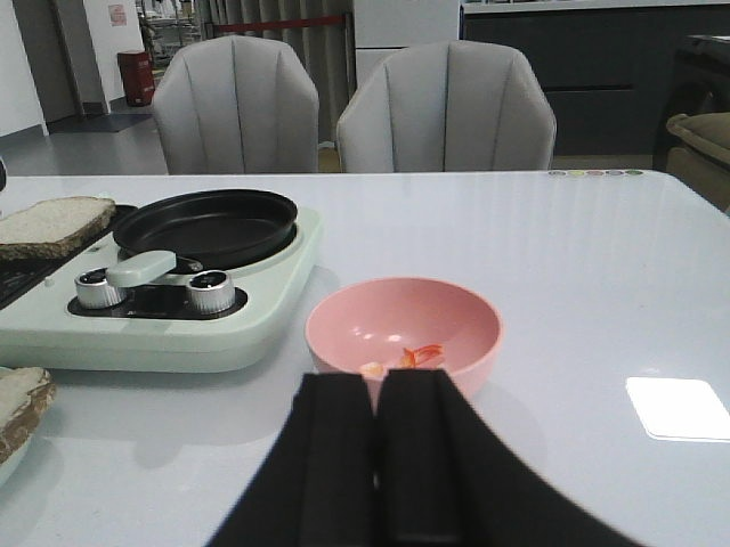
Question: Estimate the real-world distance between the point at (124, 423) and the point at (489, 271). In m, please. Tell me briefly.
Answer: ~0.362 meters

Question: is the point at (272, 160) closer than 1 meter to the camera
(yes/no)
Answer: No.

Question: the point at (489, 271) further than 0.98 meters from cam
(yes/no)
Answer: No.

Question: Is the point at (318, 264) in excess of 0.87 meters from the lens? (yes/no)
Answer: No.

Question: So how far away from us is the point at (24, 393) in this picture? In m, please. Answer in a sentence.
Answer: The point at (24, 393) sits about 0.342 meters away.

